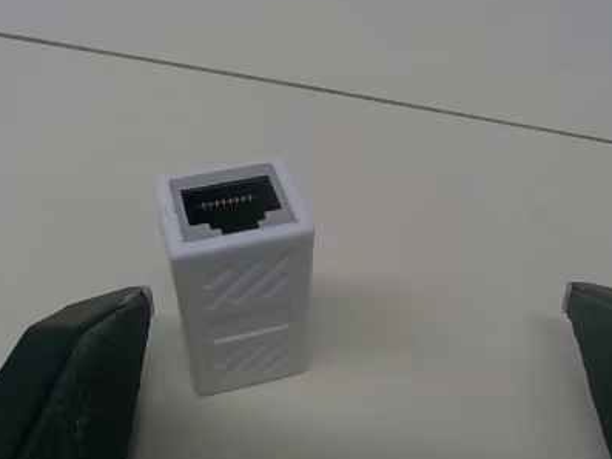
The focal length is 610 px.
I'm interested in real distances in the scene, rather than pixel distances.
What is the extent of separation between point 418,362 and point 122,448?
0.166 feet

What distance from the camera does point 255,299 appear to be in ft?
0.293

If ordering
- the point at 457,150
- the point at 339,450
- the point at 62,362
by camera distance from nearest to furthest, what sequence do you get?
1. the point at 62,362
2. the point at 339,450
3. the point at 457,150

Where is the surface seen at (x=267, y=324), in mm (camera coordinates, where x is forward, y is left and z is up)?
(93, 6, -15)

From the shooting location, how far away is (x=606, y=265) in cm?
12.3

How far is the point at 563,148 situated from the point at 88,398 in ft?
0.430

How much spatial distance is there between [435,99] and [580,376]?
91 mm

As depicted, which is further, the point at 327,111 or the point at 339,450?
the point at 327,111

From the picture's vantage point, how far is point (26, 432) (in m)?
0.059

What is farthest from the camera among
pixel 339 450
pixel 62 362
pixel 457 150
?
pixel 457 150

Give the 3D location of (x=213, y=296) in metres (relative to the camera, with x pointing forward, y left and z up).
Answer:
(0.087, 0.013, -0.010)

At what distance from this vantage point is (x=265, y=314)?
0.092 m

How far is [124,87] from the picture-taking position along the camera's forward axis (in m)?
0.163

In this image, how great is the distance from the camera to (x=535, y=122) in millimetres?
163

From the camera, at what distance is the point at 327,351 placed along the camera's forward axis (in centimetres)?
10.6

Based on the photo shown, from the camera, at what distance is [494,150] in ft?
0.502

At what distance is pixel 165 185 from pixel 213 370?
30 mm

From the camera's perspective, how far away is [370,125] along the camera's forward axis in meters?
0.158

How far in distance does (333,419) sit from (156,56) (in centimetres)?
12.0

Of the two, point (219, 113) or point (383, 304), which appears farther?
point (219, 113)

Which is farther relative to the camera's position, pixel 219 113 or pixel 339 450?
pixel 219 113

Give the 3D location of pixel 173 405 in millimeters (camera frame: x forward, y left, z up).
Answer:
(99, 22, -29)
